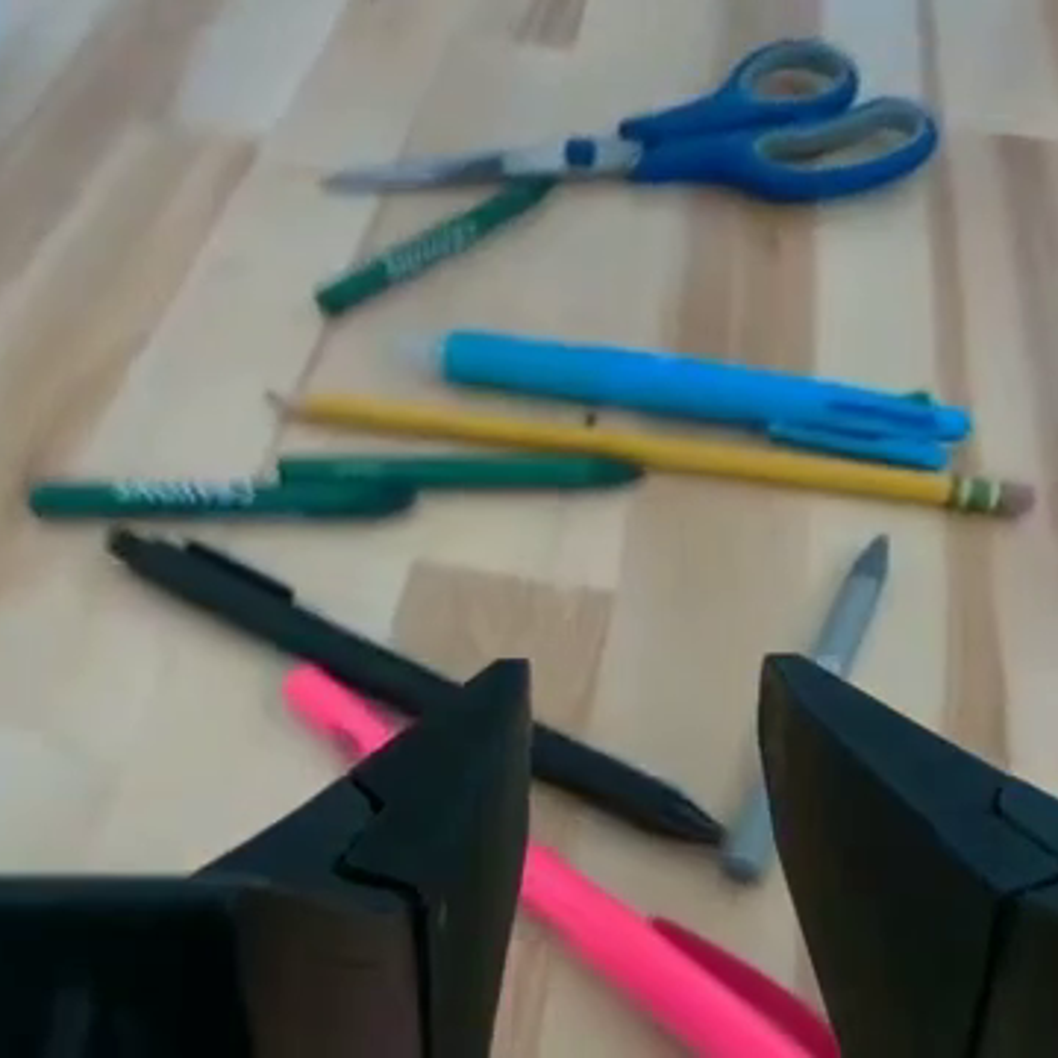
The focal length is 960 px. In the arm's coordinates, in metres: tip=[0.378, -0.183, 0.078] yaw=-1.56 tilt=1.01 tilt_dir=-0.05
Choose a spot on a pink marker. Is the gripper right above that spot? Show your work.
Pink marker: pixel (659, 974)
Going straight down, the gripper lands at: (581, 903)
Offset right in the image ~ 0.013 m
Offset up in the image ~ -0.012 m
Image right, in the arm's axes = (cos(yaw), sin(yaw)) = (cos(-1.56), sin(-1.56)) = (0.011, -1.000)
Image up, in the arm's axes = (-sin(yaw), cos(yaw)) = (1.000, 0.011)
Move = offset right * image right + offset up * image up = 0.013 * (0.011, -1.000) + (-0.012) * (1.000, 0.011) = (-0.012, -0.013) m
Target = tip + move = (0.378, -0.183) + (-0.012, -0.013) = (0.366, -0.196) m
Distance to move = sqrt((-0.012)**2 + (-0.013)**2) = 0.018 m
Lined up (within 0.02 m)? 0.018 < 0.02, so yes
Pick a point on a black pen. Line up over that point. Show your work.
Black pen: pixel (189, 571)
Going straight down, the gripper lands at: (581, 903)
Offset right in the image ~ -0.085 m
Offset up in the image ~ 0.068 m
Image right, in the arm's axes = (cos(yaw), sin(yaw)) = (cos(-1.56), sin(-1.56)) = (0.011, -1.000)
Image up, in the arm's axes = (-sin(yaw), cos(yaw)) = (1.000, 0.011)
Move = offset right * image right + offset up * image up = -0.085 * (0.011, -1.000) + 0.068 * (1.000, 0.011) = (0.067, 0.086) m
Target = tip + move = (0.378, -0.183) + (0.067, 0.086) = (0.445, -0.097) m
Distance to move = sqrt(0.067**2 + 0.086**2) = 0.109 m
Lined up before the move (within 0.02 m)? 0.109 >= 0.02, so no
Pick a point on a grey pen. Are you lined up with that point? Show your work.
Grey pen: pixel (856, 603)
Going straight down, the gripper lands at: (581, 903)
Offset right in the image ~ 0.062 m
Offset up in the image ~ 0.065 m
Image right, in the arm's axes = (cos(yaw), sin(yaw)) = (cos(-1.56), sin(-1.56)) = (0.011, -1.000)
Image up, in the arm's axes = (-sin(yaw), cos(yaw)) = (1.000, 0.011)
Move = offset right * image right + offset up * image up = 0.062 * (0.011, -1.000) + 0.065 * (1.000, 0.011) = (0.066, -0.061) m
Target = tip + move = (0.378, -0.183) + (0.066, -0.061) = (0.444, -0.244) m
Distance to move = sqrt(0.066**2 + (-0.061)**2) = 0.090 m
Lined up (within 0.02 m)? 0.090 >= 0.02, so no
